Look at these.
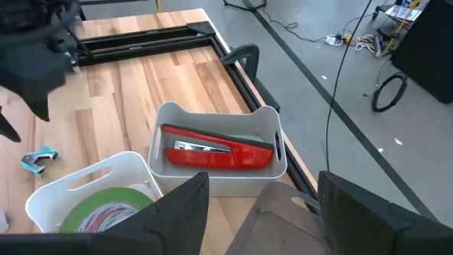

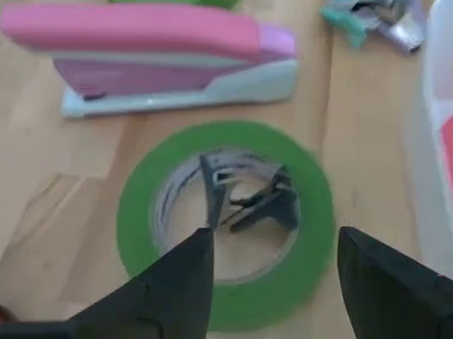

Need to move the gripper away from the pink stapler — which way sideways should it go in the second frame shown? right
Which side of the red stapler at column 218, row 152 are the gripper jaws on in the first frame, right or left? right
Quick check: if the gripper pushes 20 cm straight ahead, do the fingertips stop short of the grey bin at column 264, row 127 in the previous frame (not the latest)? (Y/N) Y
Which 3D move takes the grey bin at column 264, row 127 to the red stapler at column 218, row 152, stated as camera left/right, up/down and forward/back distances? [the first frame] left: 7.8 cm, down: 4.3 cm, back: 3.7 cm
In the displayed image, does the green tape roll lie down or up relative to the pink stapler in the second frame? down
